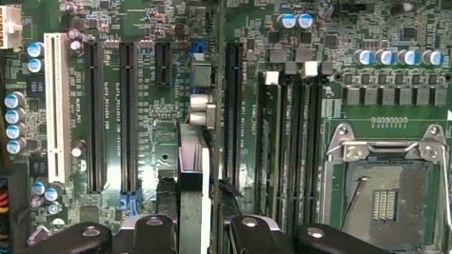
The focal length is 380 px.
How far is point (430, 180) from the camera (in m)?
0.226
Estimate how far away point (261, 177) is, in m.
0.225
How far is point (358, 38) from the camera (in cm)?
21.9
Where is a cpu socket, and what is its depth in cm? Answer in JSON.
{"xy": [386, 197], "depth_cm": 22.8}
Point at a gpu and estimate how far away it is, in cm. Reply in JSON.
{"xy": [193, 177], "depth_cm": 12.9}
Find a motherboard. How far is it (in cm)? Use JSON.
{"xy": [160, 120], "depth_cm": 22.4}
